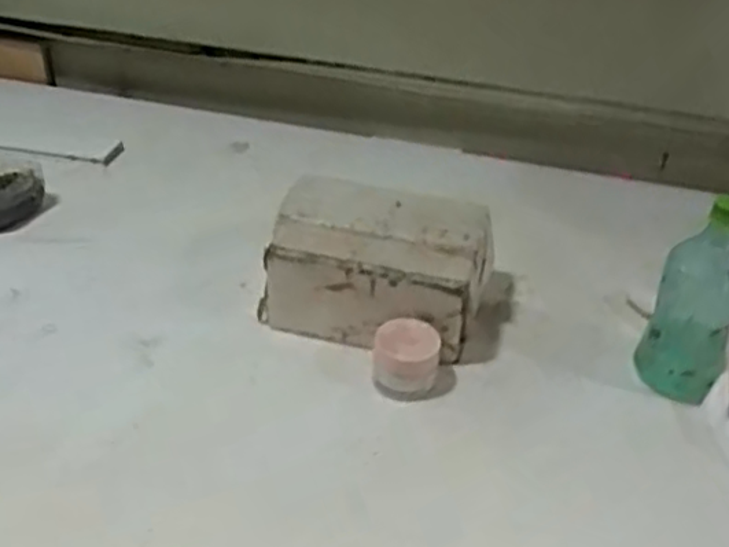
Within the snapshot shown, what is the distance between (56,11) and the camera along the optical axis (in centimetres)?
144.3

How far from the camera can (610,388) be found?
0.78 metres

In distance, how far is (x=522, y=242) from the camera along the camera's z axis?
1.22 metres

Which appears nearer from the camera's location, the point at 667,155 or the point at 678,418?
the point at 678,418

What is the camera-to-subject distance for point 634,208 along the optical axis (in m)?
1.19

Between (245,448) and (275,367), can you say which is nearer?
(245,448)

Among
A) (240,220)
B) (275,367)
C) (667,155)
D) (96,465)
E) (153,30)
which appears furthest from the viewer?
(153,30)

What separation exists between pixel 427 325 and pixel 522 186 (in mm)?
510

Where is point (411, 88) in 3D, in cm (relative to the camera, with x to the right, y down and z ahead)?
(7.3, -28.7, 123.1)

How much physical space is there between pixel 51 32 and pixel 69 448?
0.89 m

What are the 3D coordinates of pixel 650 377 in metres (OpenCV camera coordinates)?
(0.290, 0.105, 0.799)

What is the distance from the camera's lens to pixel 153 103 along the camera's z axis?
1.29 m

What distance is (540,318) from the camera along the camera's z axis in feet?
2.88

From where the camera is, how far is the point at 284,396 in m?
0.73

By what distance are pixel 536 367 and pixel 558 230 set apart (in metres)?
0.45

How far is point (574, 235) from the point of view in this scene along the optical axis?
1.21 m

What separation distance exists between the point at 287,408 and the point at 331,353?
8.6 cm

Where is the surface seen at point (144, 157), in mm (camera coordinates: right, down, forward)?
(-309, -163, 1124)

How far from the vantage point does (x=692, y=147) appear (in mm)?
1157

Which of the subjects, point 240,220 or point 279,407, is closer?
point 279,407

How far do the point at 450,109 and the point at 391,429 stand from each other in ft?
2.17

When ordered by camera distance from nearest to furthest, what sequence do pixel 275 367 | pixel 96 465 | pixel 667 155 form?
1. pixel 96 465
2. pixel 275 367
3. pixel 667 155

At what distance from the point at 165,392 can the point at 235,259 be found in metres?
0.20
